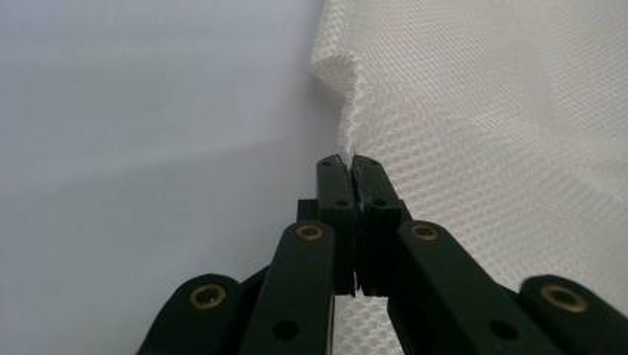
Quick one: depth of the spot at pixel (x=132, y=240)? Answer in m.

0.122

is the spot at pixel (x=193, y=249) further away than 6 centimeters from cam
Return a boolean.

True

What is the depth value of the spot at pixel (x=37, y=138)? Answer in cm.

12.3

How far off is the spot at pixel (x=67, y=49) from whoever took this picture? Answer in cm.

13.8

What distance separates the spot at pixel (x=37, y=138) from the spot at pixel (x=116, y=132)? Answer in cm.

2.7

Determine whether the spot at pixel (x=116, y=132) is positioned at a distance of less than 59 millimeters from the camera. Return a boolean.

False

